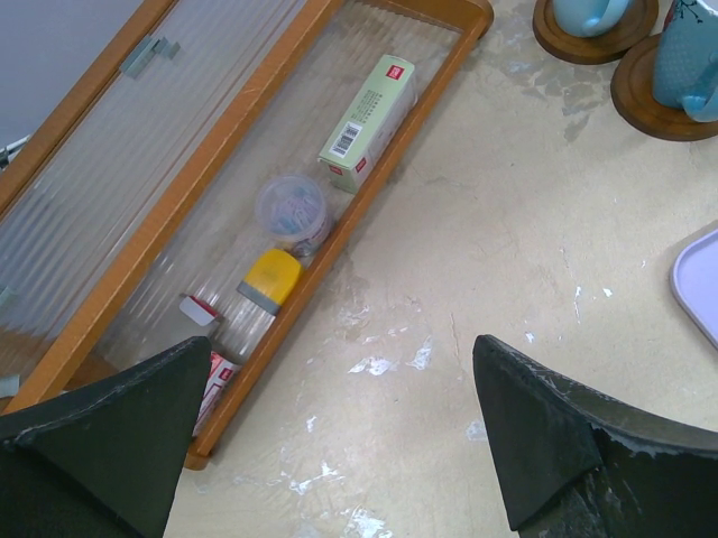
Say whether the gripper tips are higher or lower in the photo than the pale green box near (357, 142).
Lower
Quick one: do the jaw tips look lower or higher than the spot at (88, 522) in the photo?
Higher
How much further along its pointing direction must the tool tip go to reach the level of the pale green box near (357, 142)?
24.8 centimeters
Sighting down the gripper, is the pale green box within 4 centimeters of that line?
No
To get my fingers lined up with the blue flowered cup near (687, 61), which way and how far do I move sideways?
Right: 24.8 centimeters
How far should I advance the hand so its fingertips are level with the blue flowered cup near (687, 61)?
24.8 centimeters
